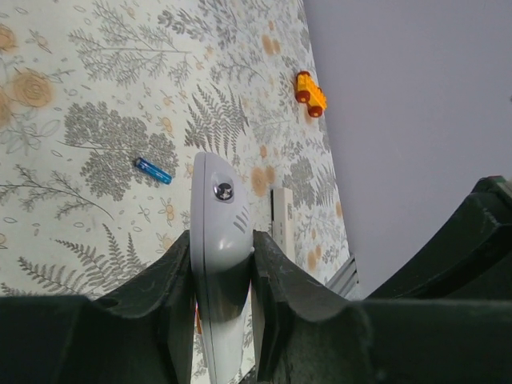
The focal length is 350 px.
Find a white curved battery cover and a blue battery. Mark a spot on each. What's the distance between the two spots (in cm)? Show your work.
White curved battery cover: pixel (221, 228), depth ≈ 10.6 cm
Blue battery: pixel (143, 164), depth ≈ 33.3 cm
Gap in the image plane ≈ 9.2 cm
Depth gap = 33.3 - 10.6 = 22.7 cm
Straight-line distance = √(gap in the image plane² + depth gap²) = √(9.2² + 22.7²) = 24.5 cm
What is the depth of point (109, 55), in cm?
32.6
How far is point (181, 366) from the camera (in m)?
0.09
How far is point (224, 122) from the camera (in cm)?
47.2
